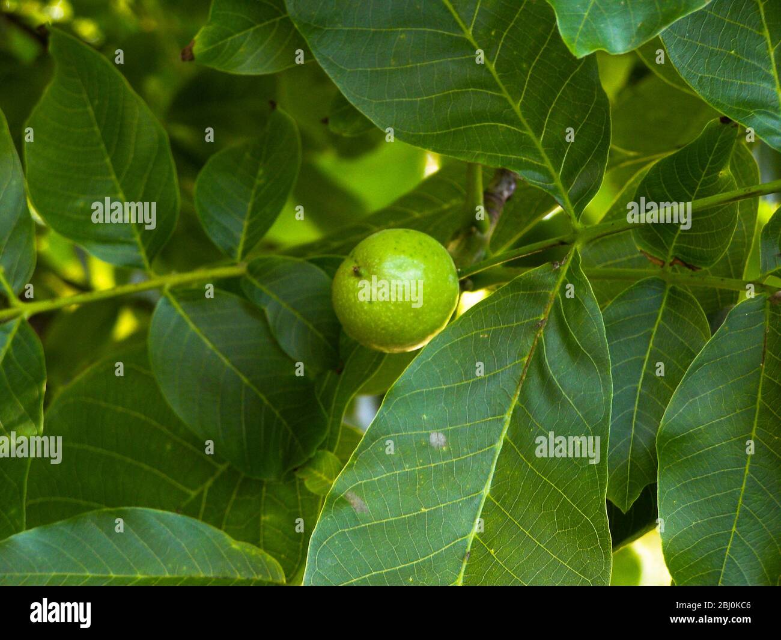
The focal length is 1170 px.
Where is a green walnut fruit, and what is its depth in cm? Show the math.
Position in the image: (396, 290)
Opposite edges: (344, 329), (446, 251)
Span in the image = √((446 - 344)² + (329 - 251)²) = 128 px
True span ≈ 3.5 cm
Depth = focal length × true span / span in the image = 1170 × 3.5 / 128 = 32.0 cm
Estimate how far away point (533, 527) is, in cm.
30.1
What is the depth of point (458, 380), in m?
0.30
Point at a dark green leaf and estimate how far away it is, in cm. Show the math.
Position in the image: (483, 453)
Opposite edges: (387, 582), (595, 301)
Span in the image = √((595 - 387)² + (582 - 301)²) = 350 px
True span ≈ 9.0 cm
Depth = focal length × true span / span in the image = 1170 × 9.0 / 350 = 30.1 cm
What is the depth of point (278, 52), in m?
0.35
